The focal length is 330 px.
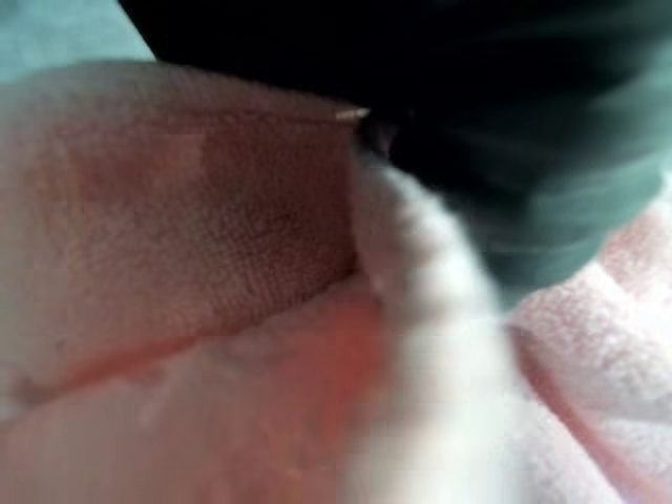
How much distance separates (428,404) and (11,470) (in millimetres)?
115

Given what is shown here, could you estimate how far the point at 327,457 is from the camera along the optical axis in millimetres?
86

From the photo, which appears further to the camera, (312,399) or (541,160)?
(312,399)

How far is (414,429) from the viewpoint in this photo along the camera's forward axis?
83 millimetres

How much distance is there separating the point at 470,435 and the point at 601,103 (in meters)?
0.080

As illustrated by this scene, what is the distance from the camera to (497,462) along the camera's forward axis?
0.090 meters

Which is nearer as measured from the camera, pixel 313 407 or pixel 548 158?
pixel 548 158

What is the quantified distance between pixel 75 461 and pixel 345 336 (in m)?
0.082

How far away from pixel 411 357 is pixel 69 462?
0.324 ft

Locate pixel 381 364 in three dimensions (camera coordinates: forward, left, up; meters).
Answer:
(0.089, -0.011, -0.026)

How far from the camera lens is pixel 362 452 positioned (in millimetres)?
83

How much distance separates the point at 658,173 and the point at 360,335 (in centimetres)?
8.4

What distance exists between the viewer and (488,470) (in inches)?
3.45

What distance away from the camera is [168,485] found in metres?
0.086

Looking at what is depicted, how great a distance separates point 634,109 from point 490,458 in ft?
0.285

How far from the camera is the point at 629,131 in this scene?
6.2cm

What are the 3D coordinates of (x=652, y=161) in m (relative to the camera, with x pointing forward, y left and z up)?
(0.069, -0.067, 0.024)

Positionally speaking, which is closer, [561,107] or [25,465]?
[561,107]

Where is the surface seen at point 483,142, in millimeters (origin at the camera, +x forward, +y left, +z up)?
(70, -30, 28)

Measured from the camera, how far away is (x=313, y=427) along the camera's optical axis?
0.089 metres

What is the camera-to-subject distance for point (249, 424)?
93mm
